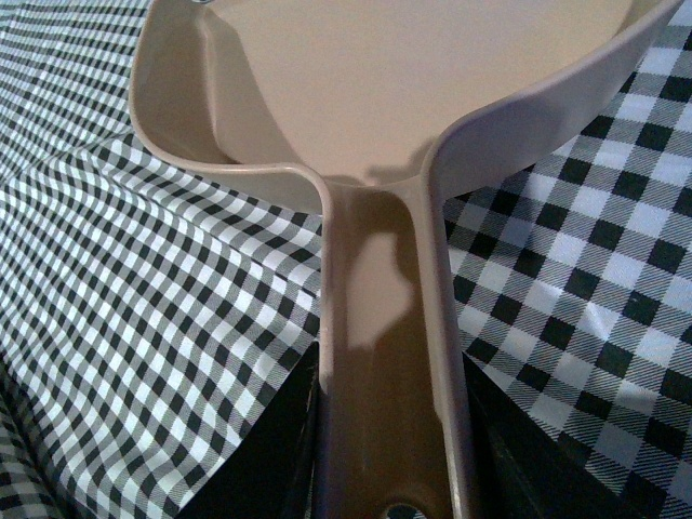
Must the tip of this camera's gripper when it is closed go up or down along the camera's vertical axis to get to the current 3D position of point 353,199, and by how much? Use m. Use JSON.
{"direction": "up", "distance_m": 0.039}

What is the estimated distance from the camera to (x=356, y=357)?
9.6 centimetres

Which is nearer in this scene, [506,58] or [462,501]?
[462,501]

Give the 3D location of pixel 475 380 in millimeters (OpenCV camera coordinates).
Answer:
(26, 23, 85)

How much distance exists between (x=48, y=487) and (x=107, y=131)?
0.967 ft

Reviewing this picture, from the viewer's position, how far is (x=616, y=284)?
0.159 m

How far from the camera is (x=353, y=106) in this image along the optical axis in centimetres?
20.1

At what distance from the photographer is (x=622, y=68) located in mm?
103

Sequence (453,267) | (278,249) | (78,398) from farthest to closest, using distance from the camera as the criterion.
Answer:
(78,398), (278,249), (453,267)

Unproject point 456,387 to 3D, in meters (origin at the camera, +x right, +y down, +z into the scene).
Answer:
(0.020, 0.022, 0.078)

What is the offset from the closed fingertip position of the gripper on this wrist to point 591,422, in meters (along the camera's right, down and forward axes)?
(0.077, 0.033, 0.048)

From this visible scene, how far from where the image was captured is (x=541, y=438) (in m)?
0.071

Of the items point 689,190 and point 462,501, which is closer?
point 462,501

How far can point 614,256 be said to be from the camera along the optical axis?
0.162 metres

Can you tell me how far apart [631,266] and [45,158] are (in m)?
0.480

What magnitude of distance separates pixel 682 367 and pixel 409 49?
6.54 inches

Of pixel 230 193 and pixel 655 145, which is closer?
pixel 655 145

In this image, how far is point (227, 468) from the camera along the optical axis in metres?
0.065

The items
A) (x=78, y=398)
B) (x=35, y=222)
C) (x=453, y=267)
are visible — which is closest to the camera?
(x=453, y=267)

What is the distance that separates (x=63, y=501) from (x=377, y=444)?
0.287m

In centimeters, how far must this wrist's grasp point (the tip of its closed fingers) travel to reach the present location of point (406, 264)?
2.3

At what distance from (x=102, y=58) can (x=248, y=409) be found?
16.81 inches

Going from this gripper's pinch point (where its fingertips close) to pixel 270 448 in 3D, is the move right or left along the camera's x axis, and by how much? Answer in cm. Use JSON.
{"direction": "left", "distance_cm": 2.1}

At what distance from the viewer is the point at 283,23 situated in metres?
0.232

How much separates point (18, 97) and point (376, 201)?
0.640 meters

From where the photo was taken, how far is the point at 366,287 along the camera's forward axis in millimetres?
105

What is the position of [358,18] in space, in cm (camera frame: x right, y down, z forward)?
(0.6, -12.3, 21.3)
